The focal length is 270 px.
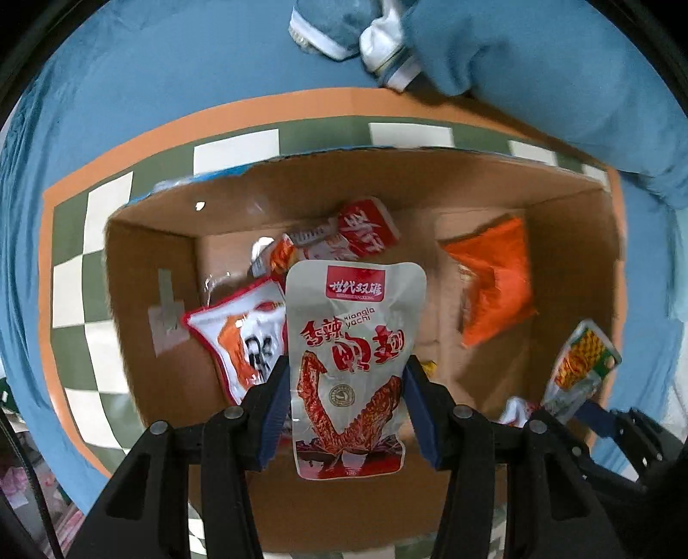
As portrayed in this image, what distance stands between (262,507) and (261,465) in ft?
0.594

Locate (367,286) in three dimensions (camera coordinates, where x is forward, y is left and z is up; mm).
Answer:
(99, -8, 2)

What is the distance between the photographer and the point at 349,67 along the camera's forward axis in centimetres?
19.9

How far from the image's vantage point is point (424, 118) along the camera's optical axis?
0.205m

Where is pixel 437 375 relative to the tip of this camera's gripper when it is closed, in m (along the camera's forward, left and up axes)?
(0.103, -0.088, -0.045)

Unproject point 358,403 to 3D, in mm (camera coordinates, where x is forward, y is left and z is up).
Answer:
(104, -5, -46)

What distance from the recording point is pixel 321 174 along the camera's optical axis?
11.4 cm

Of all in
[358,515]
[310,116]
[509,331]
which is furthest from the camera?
[509,331]

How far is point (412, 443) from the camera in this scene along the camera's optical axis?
235 mm

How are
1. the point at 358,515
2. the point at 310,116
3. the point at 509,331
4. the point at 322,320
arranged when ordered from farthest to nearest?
the point at 509,331
the point at 310,116
the point at 358,515
the point at 322,320

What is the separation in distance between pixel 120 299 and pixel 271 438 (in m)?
0.108

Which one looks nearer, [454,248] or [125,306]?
[125,306]

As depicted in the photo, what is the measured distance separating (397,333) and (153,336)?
5.61 inches

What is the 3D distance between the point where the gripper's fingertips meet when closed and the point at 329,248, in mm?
88

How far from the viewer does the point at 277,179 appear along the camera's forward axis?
10.9 centimetres

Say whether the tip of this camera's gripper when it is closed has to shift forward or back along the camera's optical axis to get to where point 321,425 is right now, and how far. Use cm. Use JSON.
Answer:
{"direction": "back", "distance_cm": 2.5}

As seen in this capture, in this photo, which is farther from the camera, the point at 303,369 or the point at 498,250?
the point at 498,250

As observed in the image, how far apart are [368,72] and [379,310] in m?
0.255

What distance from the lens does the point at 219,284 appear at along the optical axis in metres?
0.202

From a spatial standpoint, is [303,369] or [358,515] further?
[358,515]

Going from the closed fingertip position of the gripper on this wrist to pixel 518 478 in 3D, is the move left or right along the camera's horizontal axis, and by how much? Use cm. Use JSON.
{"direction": "right", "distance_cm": 5.1}

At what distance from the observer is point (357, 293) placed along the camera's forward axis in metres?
0.099

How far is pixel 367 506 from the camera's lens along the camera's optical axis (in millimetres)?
165

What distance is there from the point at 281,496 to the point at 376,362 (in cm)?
19.0

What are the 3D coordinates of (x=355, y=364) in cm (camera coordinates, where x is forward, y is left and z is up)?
(10.1, -0.4, -2.9)

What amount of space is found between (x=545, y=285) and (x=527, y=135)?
181 millimetres

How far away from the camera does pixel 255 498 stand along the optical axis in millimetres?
176
